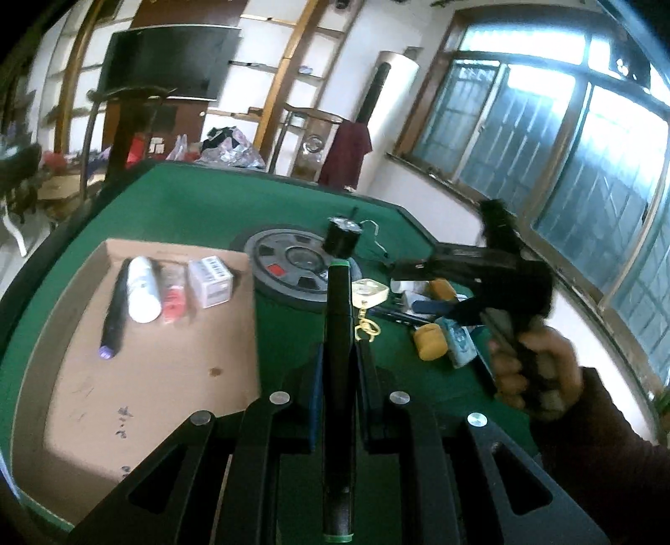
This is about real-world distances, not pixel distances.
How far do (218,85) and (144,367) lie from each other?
6.865 ft

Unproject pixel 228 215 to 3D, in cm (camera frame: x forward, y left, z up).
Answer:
(41.6, 19.1, 12.2)

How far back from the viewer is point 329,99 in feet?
5.61

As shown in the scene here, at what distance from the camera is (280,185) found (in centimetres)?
61.9

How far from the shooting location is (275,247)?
1.247 ft

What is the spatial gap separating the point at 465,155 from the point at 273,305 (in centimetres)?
164.2

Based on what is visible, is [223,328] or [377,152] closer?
[223,328]

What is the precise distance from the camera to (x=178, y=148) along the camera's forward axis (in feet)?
4.45

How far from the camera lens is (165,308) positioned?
0.692 feet

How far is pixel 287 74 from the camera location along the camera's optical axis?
1.46 metres

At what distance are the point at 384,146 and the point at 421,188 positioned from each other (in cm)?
54.5

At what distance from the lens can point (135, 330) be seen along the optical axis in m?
0.18

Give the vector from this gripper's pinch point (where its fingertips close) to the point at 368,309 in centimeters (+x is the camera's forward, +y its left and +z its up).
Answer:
(20.4, -4.3, 0.2)

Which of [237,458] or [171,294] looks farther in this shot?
[171,294]

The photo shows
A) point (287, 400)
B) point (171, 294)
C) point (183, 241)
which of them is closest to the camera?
point (287, 400)

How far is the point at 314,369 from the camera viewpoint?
9.4cm

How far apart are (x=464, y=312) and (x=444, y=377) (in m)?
0.09

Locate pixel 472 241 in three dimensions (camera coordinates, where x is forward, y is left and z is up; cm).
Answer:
(124.1, -73.7, 23.4)

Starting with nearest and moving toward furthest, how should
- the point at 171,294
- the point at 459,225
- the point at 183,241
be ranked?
the point at 171,294 < the point at 183,241 < the point at 459,225

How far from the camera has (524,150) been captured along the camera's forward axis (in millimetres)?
988

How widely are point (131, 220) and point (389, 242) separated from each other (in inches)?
20.29

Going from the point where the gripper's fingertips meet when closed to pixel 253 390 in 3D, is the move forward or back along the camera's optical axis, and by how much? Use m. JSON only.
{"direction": "forward", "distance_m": 0.062}

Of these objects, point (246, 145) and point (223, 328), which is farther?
point (246, 145)

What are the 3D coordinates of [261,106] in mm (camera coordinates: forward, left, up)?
(1628, 596, 1419)

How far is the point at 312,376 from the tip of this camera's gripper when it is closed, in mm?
41

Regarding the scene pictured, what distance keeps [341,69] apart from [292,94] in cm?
45.4

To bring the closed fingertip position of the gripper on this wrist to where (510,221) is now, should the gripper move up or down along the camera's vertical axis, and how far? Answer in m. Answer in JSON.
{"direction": "up", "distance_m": 0.098}
